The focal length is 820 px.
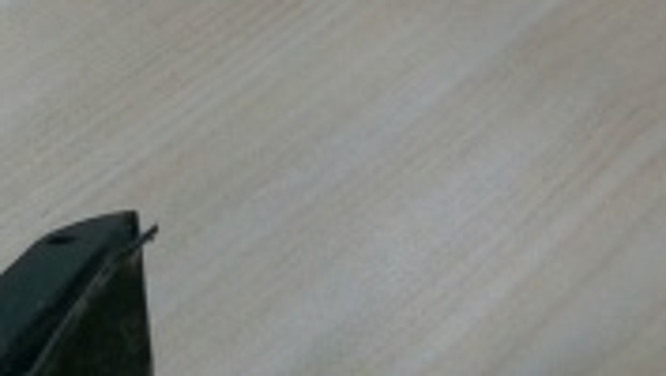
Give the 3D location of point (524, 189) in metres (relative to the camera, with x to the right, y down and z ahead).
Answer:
(0.034, 0.000, 0.141)

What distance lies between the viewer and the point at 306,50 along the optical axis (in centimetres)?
16.1

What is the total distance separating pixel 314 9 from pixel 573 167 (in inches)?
2.41

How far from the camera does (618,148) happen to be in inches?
5.68

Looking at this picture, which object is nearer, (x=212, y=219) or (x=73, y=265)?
(x=73, y=265)

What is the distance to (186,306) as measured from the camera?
0.442 feet

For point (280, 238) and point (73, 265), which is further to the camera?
point (280, 238)

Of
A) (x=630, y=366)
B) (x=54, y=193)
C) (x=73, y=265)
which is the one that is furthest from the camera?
(x=54, y=193)

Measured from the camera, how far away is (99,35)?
0.548 feet

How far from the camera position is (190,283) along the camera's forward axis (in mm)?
137

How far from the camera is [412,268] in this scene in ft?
0.444

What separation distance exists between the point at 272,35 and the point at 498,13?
45 millimetres

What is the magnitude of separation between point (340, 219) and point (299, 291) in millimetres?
15

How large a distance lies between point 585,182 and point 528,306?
2.6cm

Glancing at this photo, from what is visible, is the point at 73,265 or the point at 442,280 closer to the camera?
the point at 73,265

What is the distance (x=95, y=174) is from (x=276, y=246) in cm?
3.7

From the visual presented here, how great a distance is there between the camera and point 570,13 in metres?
0.161

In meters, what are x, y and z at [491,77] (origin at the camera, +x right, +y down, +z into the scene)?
(0.030, -0.021, 0.154)

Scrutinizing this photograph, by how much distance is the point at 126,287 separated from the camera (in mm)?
90

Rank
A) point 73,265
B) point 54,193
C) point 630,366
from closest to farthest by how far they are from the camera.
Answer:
point 73,265 → point 630,366 → point 54,193

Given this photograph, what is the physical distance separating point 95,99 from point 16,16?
0.097ft

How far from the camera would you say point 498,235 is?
137 millimetres

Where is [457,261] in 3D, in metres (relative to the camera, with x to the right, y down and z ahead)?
(0.021, 0.012, 0.135)
